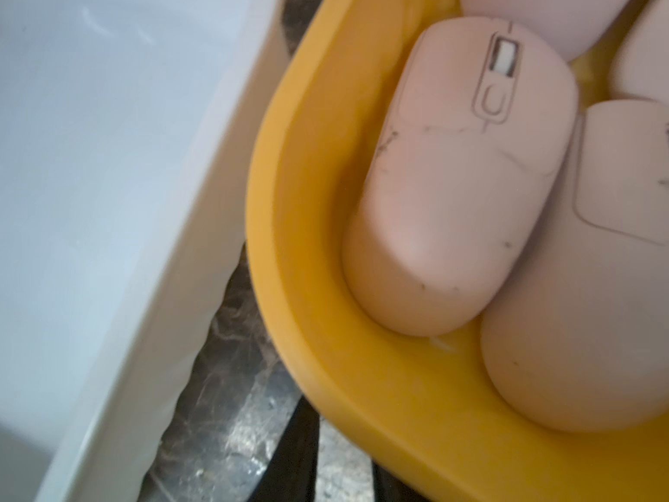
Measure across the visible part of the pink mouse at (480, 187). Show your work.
Physical size ≈ 5.4 cm
Endpoints: (377, 146), (540, 211)
Size in the image = √((540 - 377)² + (211 - 146)²) = 175 px
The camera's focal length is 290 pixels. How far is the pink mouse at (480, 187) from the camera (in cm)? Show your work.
Distance from the camera = focal length · physical size / size in the image = 290 · 5.4 / 175 = 8.9 cm
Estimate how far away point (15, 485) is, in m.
0.125
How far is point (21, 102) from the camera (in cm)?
13.4
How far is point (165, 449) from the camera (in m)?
0.123
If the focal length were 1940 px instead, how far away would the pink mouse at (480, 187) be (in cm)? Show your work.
Distance from the camera = focal length · physical size / size in the image = 1940 · 5.4 / 175 = 59.9 cm
